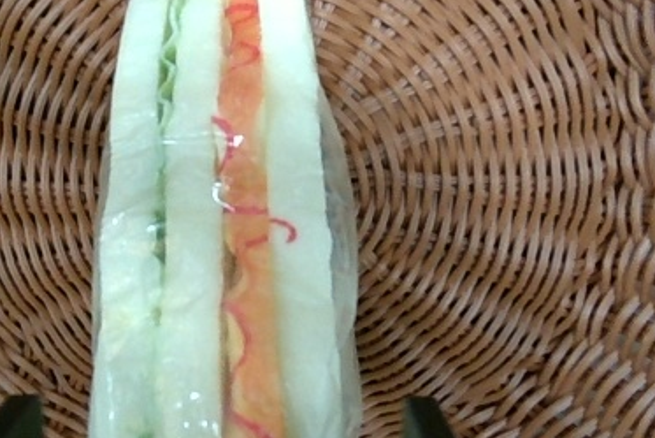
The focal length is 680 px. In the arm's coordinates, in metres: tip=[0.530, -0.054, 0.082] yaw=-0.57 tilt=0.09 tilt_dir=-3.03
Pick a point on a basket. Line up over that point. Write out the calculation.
Basket: at (554, 115)
Going straight down, the gripper lands at: (228, 414)
Error right in the picture ≈ 0.092 m
Error up in the picture ≈ 0.065 m
Picture right, in the arm's axes = (cos(yaw), sin(yaw)) = (cos(-0.57), sin(-0.57)) = (0.842, -0.540)
Picture up, in the arm's axes = (-sin(yaw), cos(yaw)) = (0.540, 0.842)
Move = error right × picture right + error up × picture up = 0.092 × (0.842, -0.540) + 0.065 × (0.540, 0.842) = (0.113, 0.005) m
Goal = tip + move = (0.530, -0.054) + (0.113, 0.005) = (0.643, -0.049) m
Length of the move = √(0.113² + 0.005²) = 0.113 m
Lined up to begin with (within 0.02 m)? 0.113 ≥ 0.02, so no
